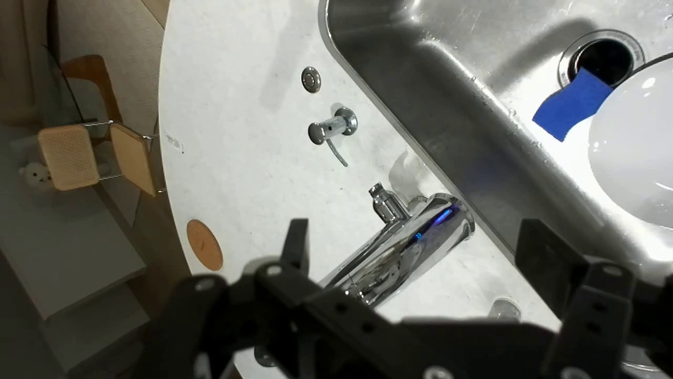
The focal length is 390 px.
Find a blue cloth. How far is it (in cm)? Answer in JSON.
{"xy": [573, 104], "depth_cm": 65.2}
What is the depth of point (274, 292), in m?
0.105
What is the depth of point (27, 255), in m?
4.798
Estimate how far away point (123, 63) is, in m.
3.223
